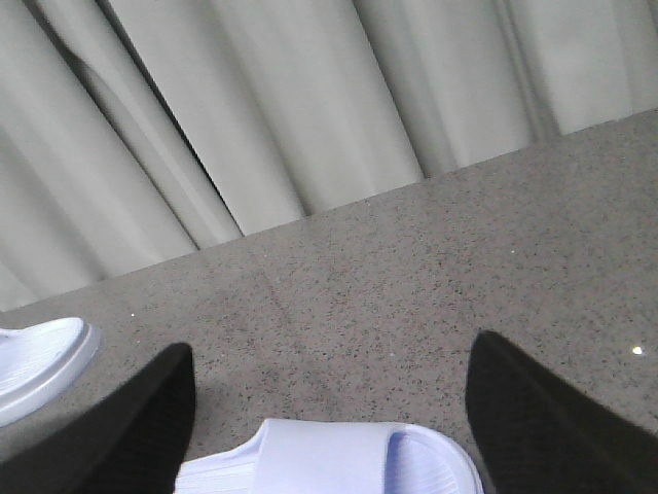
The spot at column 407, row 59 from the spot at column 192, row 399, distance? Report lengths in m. Around 0.551m.
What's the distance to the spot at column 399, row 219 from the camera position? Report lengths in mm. Its depth is about 583mm.
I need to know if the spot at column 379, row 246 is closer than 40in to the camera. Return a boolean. True
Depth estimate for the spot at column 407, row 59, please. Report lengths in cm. The camera is 59.1cm from the spot at column 407, row 59.
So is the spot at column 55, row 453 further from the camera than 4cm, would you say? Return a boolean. True
